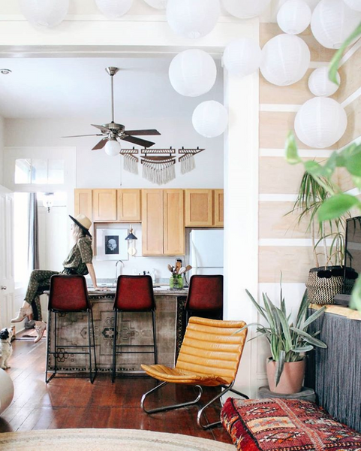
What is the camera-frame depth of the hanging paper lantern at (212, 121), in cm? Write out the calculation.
Edges: (209, 100), (209, 138)
Actual span across the view ≈ 27.6 cm
Apparent span = 138 - 100 = 38 px
Focal length ≈ 500 px
Depth = focal length * actual span / apparent span = 500 * 27.6 / 38 = 363.2 cm
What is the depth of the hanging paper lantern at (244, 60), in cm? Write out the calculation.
Edges: (222, 57), (261, 57)
Actual span across the view ≈ 26.8 cm
Apparent span = 261 - 222 = 39 px
Depth = focal length * actual span / apparent span = 500 * 26.8 / 39 = 343.6 cm
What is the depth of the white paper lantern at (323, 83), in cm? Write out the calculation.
Edges: (307, 81), (340, 81)
Actual span across the view ≈ 23.3 cm
Apparent span = 340 - 307 = 33 px
Depth = focal length * actual span / apparent span = 500 * 23.3 / 33 = 353.0 cm
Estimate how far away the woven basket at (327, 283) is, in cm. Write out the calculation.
Edges: (323, 266), (323, 305)
Actual span across the view ≈ 25.7 cm
Apparent span = 305 - 266 = 39 px
Depth = focal length * actual span / apparent span = 500 * 25.7 / 39 = 329.5 cm
